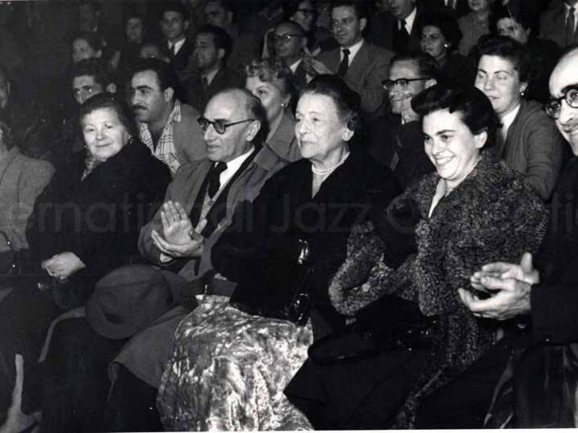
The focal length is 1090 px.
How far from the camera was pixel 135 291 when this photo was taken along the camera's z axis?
622 cm

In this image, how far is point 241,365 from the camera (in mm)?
5922

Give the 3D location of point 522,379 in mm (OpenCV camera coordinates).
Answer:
(1204, 840, 5613)

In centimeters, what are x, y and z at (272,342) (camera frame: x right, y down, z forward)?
(-9, 68, 594)

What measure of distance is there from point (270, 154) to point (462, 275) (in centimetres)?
134

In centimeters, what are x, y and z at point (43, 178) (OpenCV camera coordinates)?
(-141, -22, 629)

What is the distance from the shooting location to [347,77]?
20.0 feet

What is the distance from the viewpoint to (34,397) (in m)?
6.19

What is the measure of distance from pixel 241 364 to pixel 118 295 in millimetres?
855

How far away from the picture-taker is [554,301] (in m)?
5.43

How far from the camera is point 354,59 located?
6.12m

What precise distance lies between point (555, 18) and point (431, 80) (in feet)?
2.42

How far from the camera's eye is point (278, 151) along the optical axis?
6.19m

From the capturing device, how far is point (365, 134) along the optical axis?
603cm

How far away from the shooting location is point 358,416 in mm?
5863

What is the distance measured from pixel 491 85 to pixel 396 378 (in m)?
1.65

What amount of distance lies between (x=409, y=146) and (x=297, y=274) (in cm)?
93

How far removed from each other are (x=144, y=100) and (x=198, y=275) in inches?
42.8
